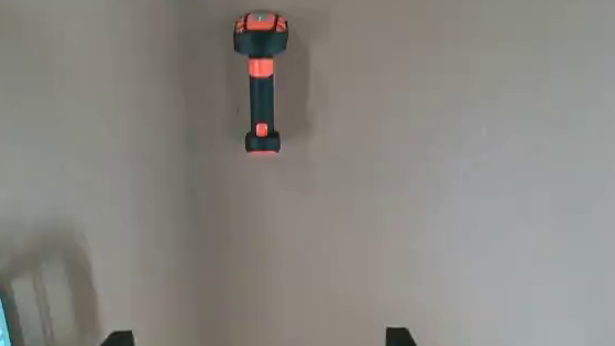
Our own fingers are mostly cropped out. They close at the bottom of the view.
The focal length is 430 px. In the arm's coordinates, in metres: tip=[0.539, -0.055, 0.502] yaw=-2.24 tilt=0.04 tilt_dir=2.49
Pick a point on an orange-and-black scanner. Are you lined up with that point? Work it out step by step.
Orange-and-black scanner: pixel (260, 36)
Spot straight below the gripper: (282, 166)
Error right in the picture: about -0.024 m
Error up in the picture: about 0.172 m
Picture right, in the arm's axes = (cos(yaw), sin(yaw)) = (cos(-2.24), sin(-2.24)) = (-0.620, -0.784)
Picture up, in the arm's axes = (-sin(yaw), cos(yaw)) = (0.784, -0.620)
Move = error right * picture right + error up * picture up = -0.024 * (-0.620, -0.784) + 0.172 * (0.784, -0.620) = (0.150, -0.088) m
Goal = tip + move = (0.539, -0.055) + (0.150, -0.088) = (0.689, -0.143) m
Distance to move = sqrt(0.150^2 + (-0.088)^2) = 0.174 m
Lined up (within 0.02 m)? 0.174 >= 0.02, so no
